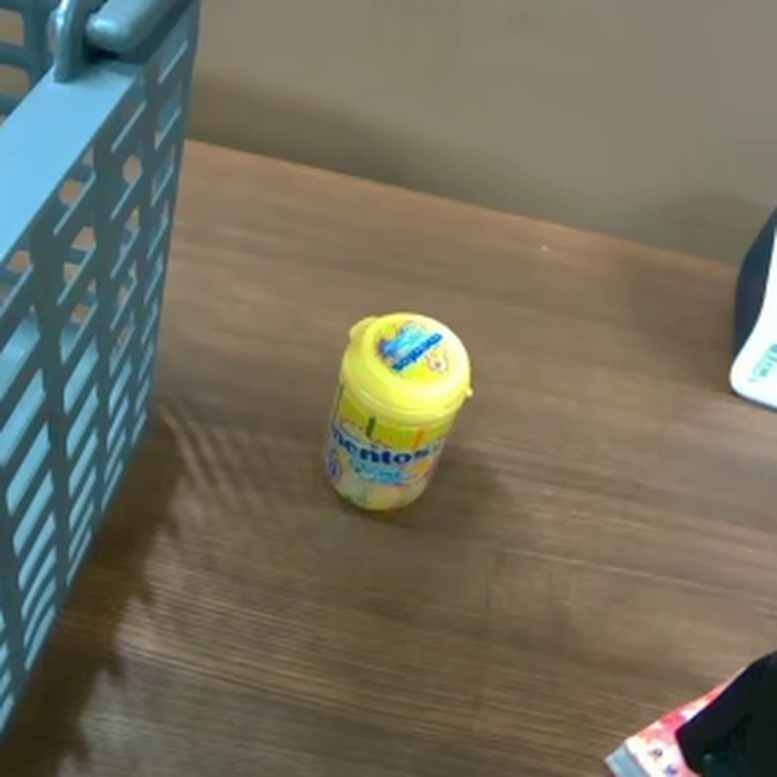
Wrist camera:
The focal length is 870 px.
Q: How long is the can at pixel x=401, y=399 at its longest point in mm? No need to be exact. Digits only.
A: 97
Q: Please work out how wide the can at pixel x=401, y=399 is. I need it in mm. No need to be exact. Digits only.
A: 52
